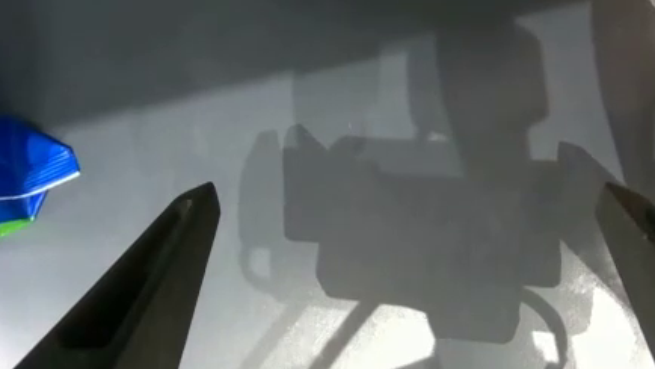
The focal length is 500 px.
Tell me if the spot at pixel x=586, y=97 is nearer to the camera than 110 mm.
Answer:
No
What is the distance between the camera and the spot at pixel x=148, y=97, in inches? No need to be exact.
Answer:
8
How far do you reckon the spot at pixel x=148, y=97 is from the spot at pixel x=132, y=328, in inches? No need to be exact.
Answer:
5
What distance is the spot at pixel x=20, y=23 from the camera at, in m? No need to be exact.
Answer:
0.22
